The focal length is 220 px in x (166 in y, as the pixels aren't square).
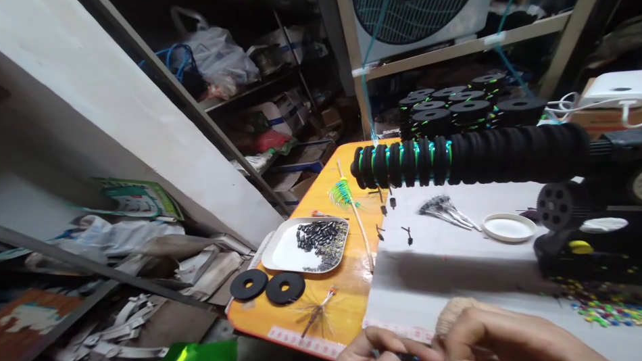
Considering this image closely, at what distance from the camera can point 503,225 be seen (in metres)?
0.270

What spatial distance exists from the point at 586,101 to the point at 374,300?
518 mm

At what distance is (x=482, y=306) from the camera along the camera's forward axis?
0.452 feet

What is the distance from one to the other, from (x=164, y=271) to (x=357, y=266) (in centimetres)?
89.8

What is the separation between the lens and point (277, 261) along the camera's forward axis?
34.1 cm

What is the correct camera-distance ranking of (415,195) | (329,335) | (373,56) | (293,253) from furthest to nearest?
(373,56) > (415,195) > (293,253) > (329,335)

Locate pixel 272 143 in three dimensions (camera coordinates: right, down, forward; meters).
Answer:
(-0.264, -0.257, 1.221)

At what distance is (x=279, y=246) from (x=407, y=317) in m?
0.237

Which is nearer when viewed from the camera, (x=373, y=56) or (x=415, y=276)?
(x=415, y=276)

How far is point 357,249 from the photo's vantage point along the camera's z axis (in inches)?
12.39

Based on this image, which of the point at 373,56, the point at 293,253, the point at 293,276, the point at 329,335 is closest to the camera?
the point at 329,335

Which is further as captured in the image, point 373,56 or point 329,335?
point 373,56

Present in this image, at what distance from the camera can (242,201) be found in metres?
0.912

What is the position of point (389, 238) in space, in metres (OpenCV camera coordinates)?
(0.101, 0.113, 0.303)

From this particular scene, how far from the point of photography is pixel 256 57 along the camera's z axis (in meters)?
1.236

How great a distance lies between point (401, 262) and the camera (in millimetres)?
263

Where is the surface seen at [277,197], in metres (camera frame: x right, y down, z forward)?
(-0.227, 0.119, 1.123)

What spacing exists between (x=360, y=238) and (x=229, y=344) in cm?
88.4

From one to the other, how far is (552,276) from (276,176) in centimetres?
140.1

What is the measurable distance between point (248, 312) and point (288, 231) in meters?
0.175

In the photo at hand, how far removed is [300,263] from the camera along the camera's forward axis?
32.2 cm

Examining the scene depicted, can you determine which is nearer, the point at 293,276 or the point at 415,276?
the point at 415,276

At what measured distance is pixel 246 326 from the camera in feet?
0.829
